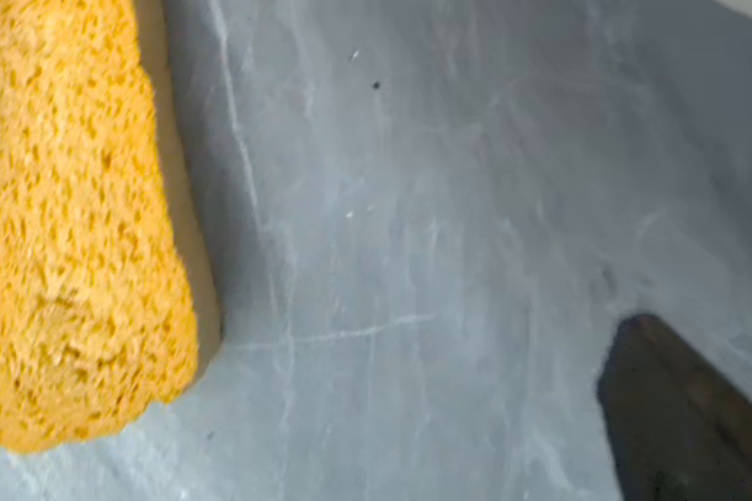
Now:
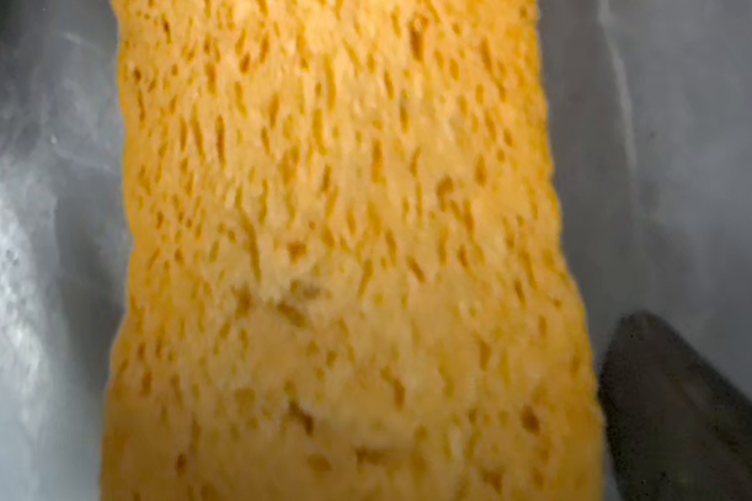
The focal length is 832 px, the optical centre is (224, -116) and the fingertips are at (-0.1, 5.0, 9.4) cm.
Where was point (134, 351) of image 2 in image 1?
out of view
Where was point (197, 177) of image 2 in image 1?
[13, 246]
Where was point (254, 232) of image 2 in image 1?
[41, 266]
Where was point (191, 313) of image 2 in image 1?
[16, 311]
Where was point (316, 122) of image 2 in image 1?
[64, 208]
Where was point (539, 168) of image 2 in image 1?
[162, 209]
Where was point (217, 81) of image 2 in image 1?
[18, 197]
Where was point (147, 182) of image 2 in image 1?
out of view
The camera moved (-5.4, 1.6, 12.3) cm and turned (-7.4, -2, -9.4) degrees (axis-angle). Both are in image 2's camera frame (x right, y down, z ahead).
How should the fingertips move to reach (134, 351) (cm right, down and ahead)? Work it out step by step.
Same point in image 1: out of view, so can't triangulate
Estimated depth ≈ 9.6 cm
Right of the camera ≈ -1.0 cm
Down from the camera ≈ 5.1 cm
From the fingertips = (right, down, depth) − fingertips = (-1.0, 5.1, 9.6) − (-0.1, 5.0, 9.4) = (-0.9, 0.1, 0.2) cm
Would closing now pinch that exact spot? yes
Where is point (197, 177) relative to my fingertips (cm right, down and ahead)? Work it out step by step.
Same point in image 1: (13, 246)
Lens distortion: small
Corrected for the turn = (13, 246) rotated by (7.4, 2, 9.4) degrees = (7, 88)
Shift in x = 7 − 197 = -190 px
Pixels from centre = 7 − 224 = -217 px
Depth = (focal length × move right − pixels from centre × move ahead) / shift = (832 × (-5.4) − (-217) × 12.3) / (-190) = (-4492.8 − (-2669.1)) / (-190) = -1823.7 / (-190) = 9.6 cm
Right of the camera ≈ -0.3 cm
Down from the camera ≈ 3.2 cm
From the fingertips = (right, down, depth) − fingertips = (-0.3, 3.2, 9.6) − (-0.1, 5.0, 9.4) = (-0.2, -1.8, 0.2) cm
Would closing now pinch that exact spot? maybe
